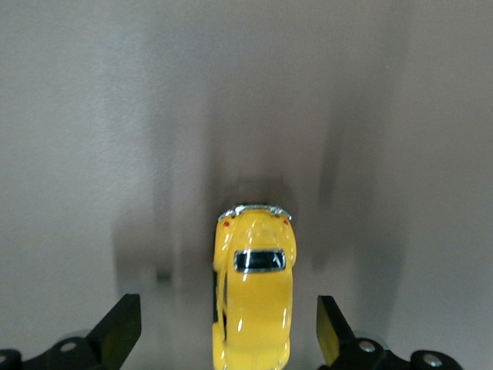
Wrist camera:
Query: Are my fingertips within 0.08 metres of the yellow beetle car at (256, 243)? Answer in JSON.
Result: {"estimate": true}
